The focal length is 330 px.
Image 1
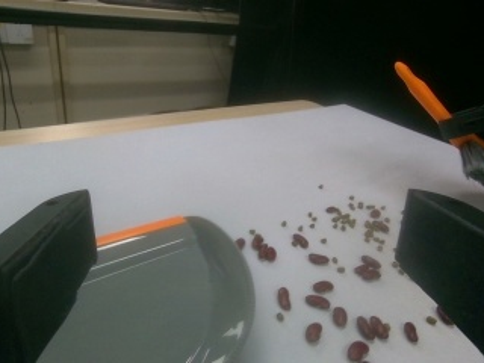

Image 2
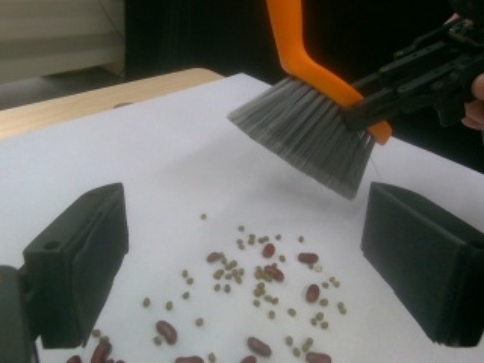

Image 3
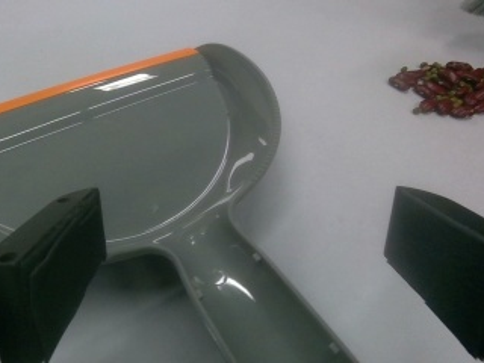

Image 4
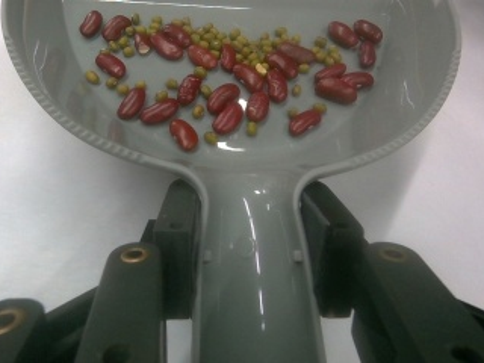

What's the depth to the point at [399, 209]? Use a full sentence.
From the viewpoint of this photo, the point at [399, 209] is 15.7 cm away.

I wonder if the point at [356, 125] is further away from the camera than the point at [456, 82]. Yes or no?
No.

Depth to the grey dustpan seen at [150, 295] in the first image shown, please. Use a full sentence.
The depth of the grey dustpan seen at [150, 295] in the first image shown is 21.1 cm.

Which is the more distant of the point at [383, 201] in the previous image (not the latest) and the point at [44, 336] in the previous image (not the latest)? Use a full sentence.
Of the point at [383, 201] in the previous image (not the latest) and the point at [44, 336] in the previous image (not the latest), the more remote from the camera is the point at [383, 201] in the previous image (not the latest).

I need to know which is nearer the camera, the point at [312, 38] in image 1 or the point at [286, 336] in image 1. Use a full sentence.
Of the point at [312, 38] in image 1 and the point at [286, 336] in image 1, nearest the camera position is the point at [286, 336] in image 1.

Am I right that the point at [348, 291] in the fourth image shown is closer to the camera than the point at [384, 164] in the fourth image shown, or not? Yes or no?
Yes.

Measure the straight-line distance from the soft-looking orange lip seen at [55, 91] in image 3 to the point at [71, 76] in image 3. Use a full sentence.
Going straight from the soft-looking orange lip seen at [55, 91] in image 3 to the point at [71, 76] in image 3 covers 2.5 cm.

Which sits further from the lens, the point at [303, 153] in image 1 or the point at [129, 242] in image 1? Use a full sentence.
Comparing the point at [303, 153] in image 1 and the point at [129, 242] in image 1, the more distant object is the point at [303, 153] in image 1.

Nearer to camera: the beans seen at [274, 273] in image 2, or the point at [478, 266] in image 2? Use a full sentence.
Of the beans seen at [274, 273] in image 2 and the point at [478, 266] in image 2, nearest the camera position is the point at [478, 266] in image 2.

